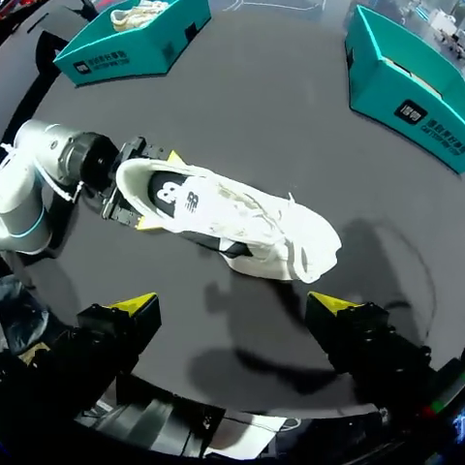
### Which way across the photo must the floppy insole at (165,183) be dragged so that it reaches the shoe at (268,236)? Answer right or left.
right

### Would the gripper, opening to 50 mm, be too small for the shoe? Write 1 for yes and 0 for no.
1

